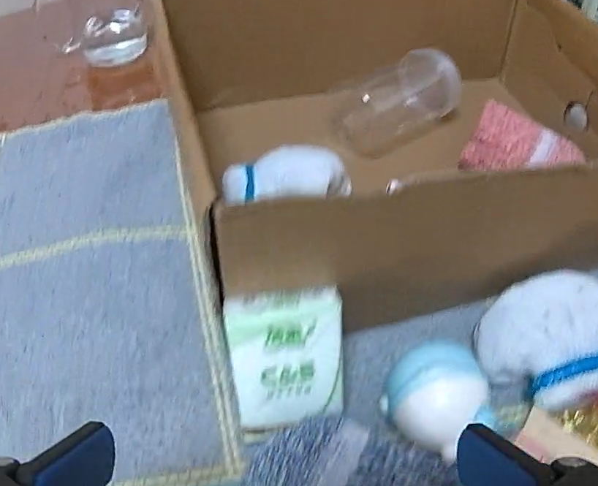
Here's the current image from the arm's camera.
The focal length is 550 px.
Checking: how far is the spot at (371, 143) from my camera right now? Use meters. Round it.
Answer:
Looks like 0.37 m.
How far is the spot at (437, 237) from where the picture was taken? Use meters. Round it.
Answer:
Looks like 0.22 m.
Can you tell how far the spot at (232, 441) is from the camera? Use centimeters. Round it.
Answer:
That's 23 cm.
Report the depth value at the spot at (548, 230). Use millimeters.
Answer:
Roughly 242 mm from the viewpoint.
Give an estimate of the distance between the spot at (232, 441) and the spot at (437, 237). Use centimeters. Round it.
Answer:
It's about 13 cm.
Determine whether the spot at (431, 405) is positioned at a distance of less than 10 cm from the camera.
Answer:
Nope.
